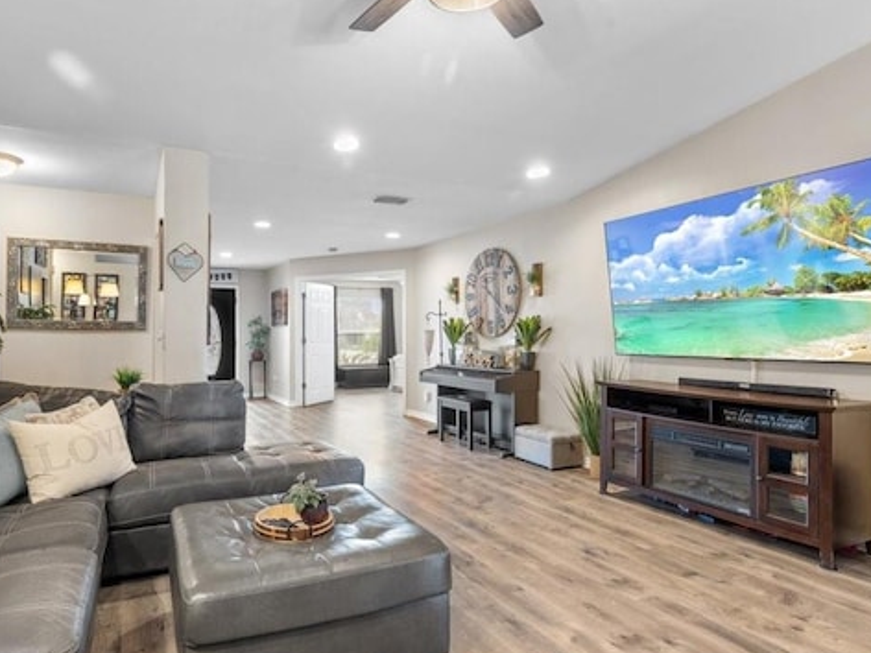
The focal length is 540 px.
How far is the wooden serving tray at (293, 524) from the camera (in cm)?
195.2
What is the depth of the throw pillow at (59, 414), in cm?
269.7
